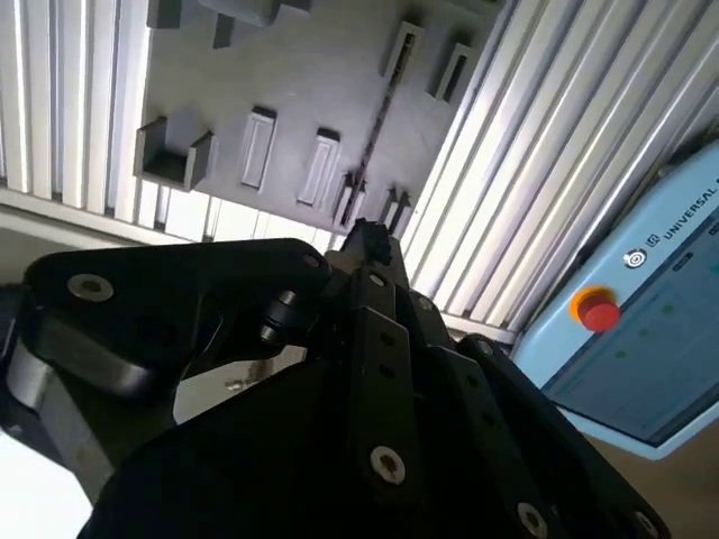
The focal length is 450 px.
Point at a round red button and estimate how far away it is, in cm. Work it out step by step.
Location: (598, 311)
Edges: (598, 294), (598, 331)
Size in the image = 331 − 294 = 37 px
Real size ≈ 3.0 cm
Depth = focal length × real size ÷ size in the image = 450 × 3.0 ÷ 37 = 36.5 cm
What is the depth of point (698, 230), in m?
0.337
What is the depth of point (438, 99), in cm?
29.0
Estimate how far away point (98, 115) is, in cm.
31.7
